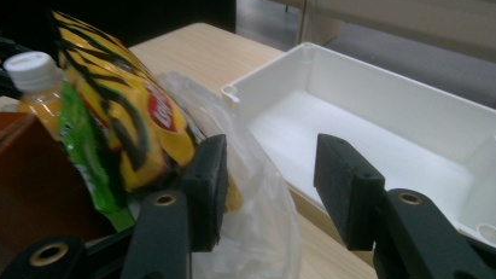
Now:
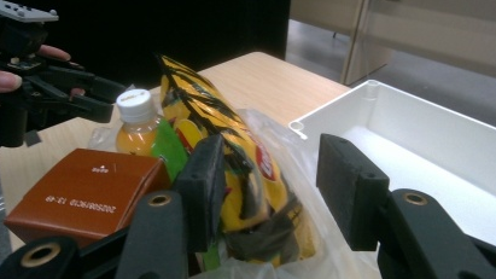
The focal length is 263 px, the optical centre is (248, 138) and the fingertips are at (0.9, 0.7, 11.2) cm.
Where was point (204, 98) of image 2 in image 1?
[98, 52]
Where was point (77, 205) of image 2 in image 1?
out of view
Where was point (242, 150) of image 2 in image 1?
[123, 97]
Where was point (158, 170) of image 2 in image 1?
[29, 127]
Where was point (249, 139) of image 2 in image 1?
[142, 89]
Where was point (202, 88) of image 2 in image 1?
[98, 43]
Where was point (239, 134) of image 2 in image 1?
[126, 82]
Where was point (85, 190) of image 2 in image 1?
out of view
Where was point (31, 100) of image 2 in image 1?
out of view
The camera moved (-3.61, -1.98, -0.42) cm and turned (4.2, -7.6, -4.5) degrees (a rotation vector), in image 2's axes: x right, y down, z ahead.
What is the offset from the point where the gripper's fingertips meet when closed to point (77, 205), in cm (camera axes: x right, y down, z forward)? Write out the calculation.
In image 1: out of view, so can't triangulate
Depth by eye: about 11.2 cm
Right of the camera = (x - centre x) * depth / focal length = (77 - 248) * 11.2 / 263 = -7.3 cm
Down from the camera = (y - centre y) * depth / focal length = (205 - 138) * 11.2 / 263 = 2.9 cm
From the fingertips = (right, down, depth) - fingertips = (-7.3, 2.9, 11.2) - (0.9, 0.7, 11.2) = (-8.2, 2.2, 0.0) cm
Between the fingers? no
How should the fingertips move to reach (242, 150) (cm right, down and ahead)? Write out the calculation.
In image 1: (123, 97)
Lens distortion: small
With the camera's turn undone = (123, 97) rotated by (-4.2, 7.6, 4.5) degrees = (167, 110)
Shift in x = 167 - 242 = -75 px
Pixels from centre = 167 - 248 = -81 px
Depth = (focal length * move right - pixels from centre * move ahead) / shift = (263 * (-3.61) - (-81) * (-0.42)) / (-75) = (-949.43 - 34.02) / (-75) = -983.45 / (-75) = 13.1 cm
Right of the camera = (x - centre x) * depth / focal length = (242 - 248) * 13.1 / 263 = -0.3 cm
Down from the camera = (y - centre y) * depth / focal length = (150 - 138) * 13.1 / 263 = 0.6 cm
From the fingertips = (right, down, depth) - fingertips = (-0.3, 0.6, 13.1) - (0.9, 0.7, 11.2) = (-1.2, -0.1, 1.9) cm
Between the fingers? no
